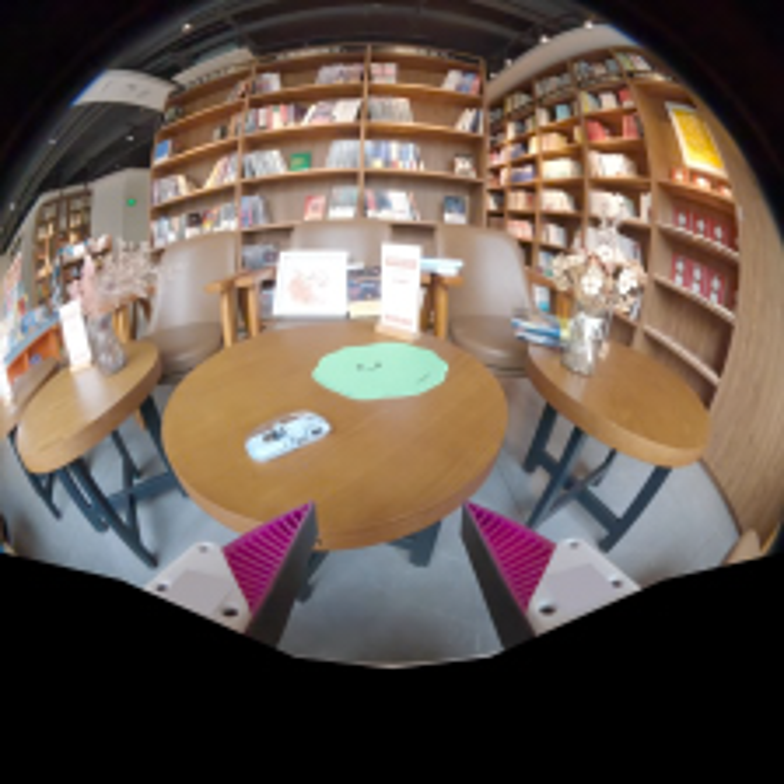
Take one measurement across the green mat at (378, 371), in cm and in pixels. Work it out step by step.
Real size: about 25.0 cm
Edge pixels: (313, 371), (446, 371)
Apparent size = 446 - 313 = 133 px
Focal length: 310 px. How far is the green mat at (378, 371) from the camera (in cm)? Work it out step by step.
Depth = focal length * real size / apparent size = 310 * 25.0 / 133 = 58.3 cm
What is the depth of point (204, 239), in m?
1.10
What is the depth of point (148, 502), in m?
0.78
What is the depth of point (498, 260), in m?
1.28
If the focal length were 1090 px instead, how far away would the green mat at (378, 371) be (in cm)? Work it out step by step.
Depth = focal length * real size / apparent size = 1090 * 25.0 / 133 = 204.9 cm
